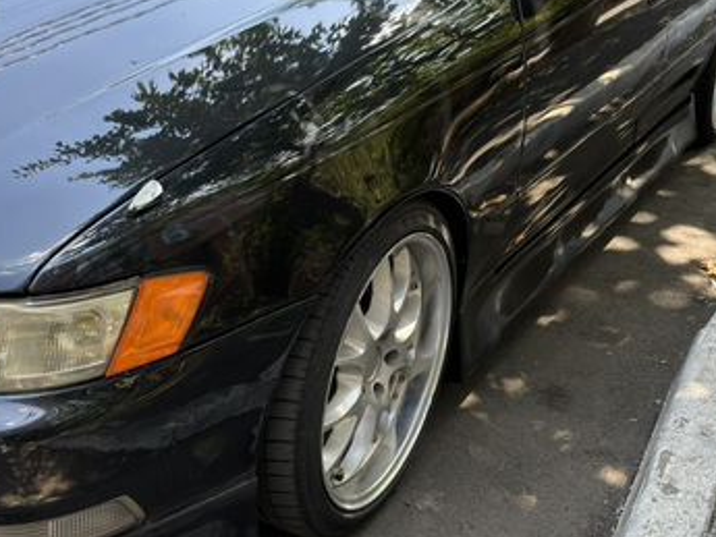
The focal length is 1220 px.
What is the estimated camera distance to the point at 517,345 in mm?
3909

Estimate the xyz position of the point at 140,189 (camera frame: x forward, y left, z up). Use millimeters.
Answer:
(2141, 386, 139)

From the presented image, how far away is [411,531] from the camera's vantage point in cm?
300

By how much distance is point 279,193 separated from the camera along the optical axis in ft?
7.63

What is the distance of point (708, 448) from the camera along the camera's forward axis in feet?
10.6

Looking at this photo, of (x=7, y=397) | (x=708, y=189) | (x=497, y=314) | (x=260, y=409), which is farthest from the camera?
(x=708, y=189)

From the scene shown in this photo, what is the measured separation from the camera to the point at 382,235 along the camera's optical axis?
2622mm

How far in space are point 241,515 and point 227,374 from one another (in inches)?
12.2

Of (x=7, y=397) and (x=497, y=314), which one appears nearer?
(x=7, y=397)

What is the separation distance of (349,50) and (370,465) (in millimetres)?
979

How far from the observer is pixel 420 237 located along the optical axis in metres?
2.82

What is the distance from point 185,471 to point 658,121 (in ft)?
9.66

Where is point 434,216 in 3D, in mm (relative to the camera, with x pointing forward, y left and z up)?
(2855, -176, 121)

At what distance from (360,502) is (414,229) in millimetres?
657

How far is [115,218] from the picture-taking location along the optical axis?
2.08 meters

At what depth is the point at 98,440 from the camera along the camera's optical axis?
2.05 meters

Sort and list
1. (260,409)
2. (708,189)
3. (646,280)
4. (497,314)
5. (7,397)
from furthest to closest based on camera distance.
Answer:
(708,189) → (646,280) → (497,314) → (260,409) → (7,397)

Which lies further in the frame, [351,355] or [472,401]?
[472,401]

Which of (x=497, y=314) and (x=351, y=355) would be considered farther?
(x=497, y=314)

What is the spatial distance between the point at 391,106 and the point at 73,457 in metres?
1.05

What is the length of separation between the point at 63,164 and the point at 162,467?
572 millimetres

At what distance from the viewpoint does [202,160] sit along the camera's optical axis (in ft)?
7.34

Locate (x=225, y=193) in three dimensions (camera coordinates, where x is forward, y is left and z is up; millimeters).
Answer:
(2224, 243, 136)
